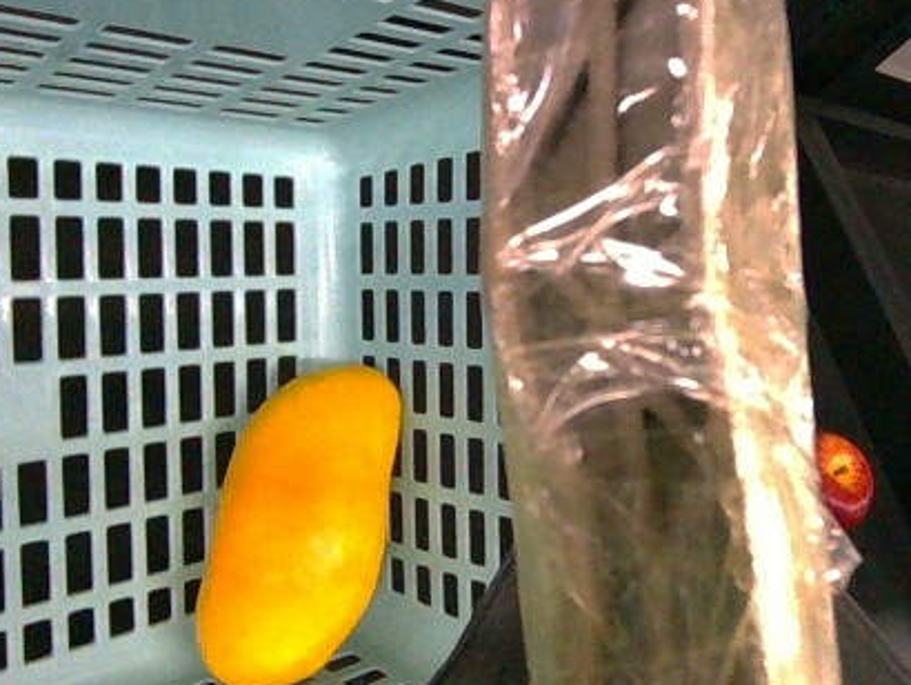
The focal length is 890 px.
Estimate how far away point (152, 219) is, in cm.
32.5
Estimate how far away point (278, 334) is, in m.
0.354
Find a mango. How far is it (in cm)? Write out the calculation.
Pixel: (301, 528)
Opposite edges: (216, 511), (387, 547)
Size in pixels = √((387 - 216)² + (547 - 511)²) = 175 px
Physical size ≈ 6.1 cm
Distance from the camera = focal length × physical size / size in pixels = 890 × 6.1 / 175 = 31.0 cm
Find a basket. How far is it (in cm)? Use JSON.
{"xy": [114, 21], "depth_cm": 23.0}
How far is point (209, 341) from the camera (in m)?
0.334
